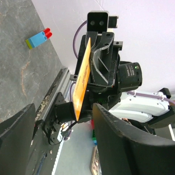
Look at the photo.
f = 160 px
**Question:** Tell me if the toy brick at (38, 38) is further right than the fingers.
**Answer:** No

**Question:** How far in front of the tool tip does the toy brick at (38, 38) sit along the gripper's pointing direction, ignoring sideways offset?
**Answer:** 35.9 centimetres

